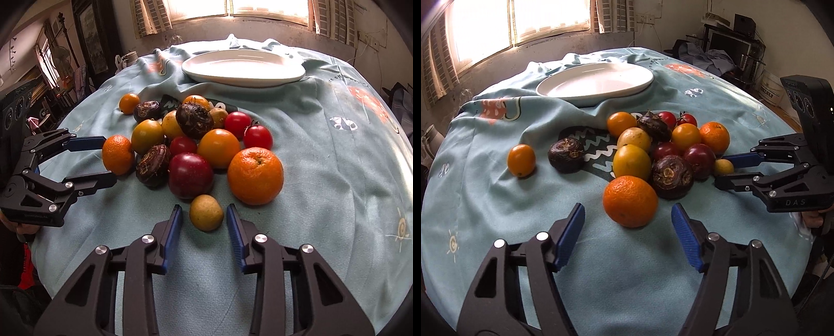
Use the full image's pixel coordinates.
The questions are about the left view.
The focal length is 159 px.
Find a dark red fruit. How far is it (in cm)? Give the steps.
Position in the image: (191, 175)
Endpoints: (168, 176), (213, 174)
Size in pixels = √((213 − 168)² + (176 − 174)²) = 45 px
True size ≈ 3.6 cm
Depth = focal length × true size / size in pixels = 159 × 3.6 / 45 = 12.7 cm
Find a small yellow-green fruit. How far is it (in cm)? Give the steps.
Position in the image: (206, 213)
Endpoints: (194, 198), (216, 229)
Size in pixels = √((216 − 194)² + (229 − 198)²) = 38 px
True size ≈ 2.8 cm
Depth = focal length × true size / size in pixels = 159 × 2.8 / 38 = 11.7 cm
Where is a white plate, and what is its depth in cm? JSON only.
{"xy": [242, 79], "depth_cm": 19.3}
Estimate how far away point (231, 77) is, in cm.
19.4
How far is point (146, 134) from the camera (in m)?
0.158
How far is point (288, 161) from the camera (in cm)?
13.8
